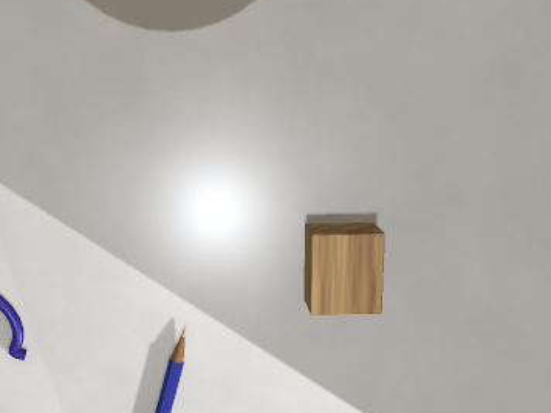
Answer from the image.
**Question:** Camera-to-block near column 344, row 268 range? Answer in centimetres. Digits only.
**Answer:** 42.9

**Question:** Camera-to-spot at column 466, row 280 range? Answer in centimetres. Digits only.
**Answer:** 46.8

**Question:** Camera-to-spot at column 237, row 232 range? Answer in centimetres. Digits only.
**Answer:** 44.8

